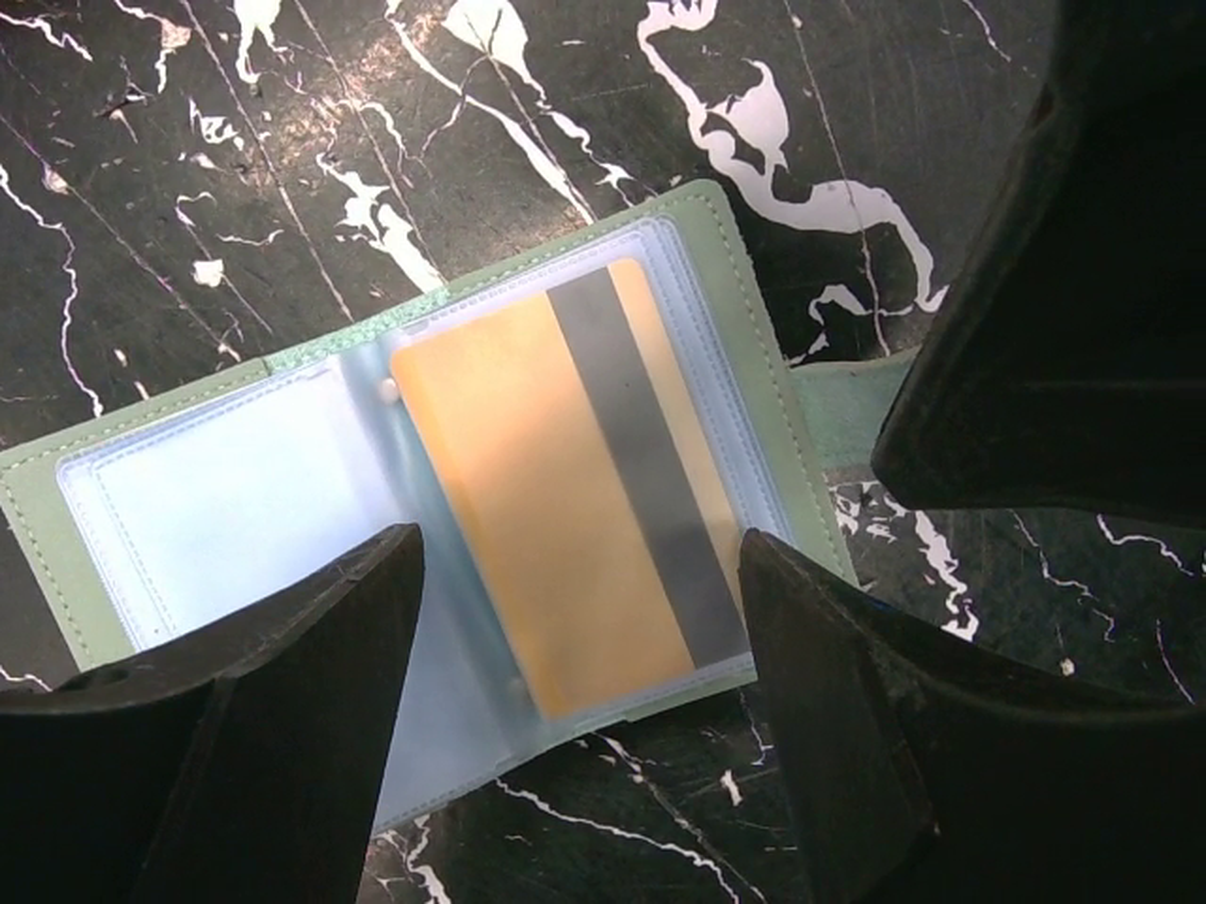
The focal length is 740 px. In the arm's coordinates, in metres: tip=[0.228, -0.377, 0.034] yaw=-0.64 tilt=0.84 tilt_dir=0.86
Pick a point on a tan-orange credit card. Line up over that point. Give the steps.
Tan-orange credit card: pixel (551, 405)
Where the gripper would land: (578, 545)
Error right in the picture ≈ -0.006 m
Error up in the picture ≈ 0.028 m
Picture right, in the arm's axes = (cos(yaw), sin(yaw)) = (cos(-0.64), sin(-0.64)) = (0.802, -0.597)
Picture up, in the arm's axes = (-sin(yaw), cos(yaw)) = (0.597, 0.802)
Move = error right × picture right + error up × picture up = -0.006 × (0.802, -0.597) + 0.028 × (0.597, 0.802) = (0.012, 0.026) m
Goal = tip + move = (0.228, -0.377) + (0.012, 0.026) = (0.240, -0.351) m
Distance to move = √(0.012² + 0.026²) = 0.029 m
Lined up before the move (within 0.02 m)? 0.029 ≥ 0.02, so no
